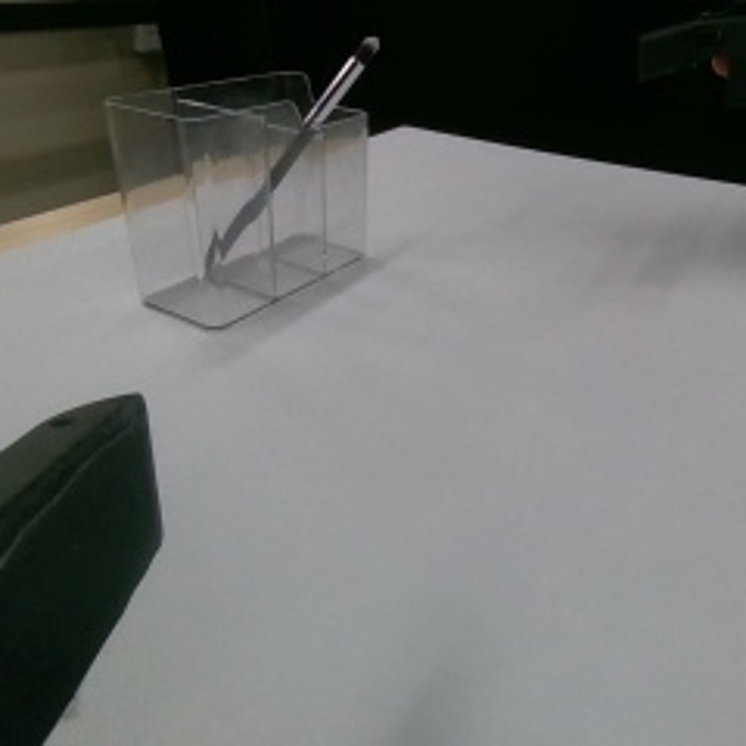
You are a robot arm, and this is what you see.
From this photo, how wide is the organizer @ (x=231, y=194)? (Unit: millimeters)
about 130 millimeters
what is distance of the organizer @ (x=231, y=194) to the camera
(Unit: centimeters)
about 30.6 centimeters
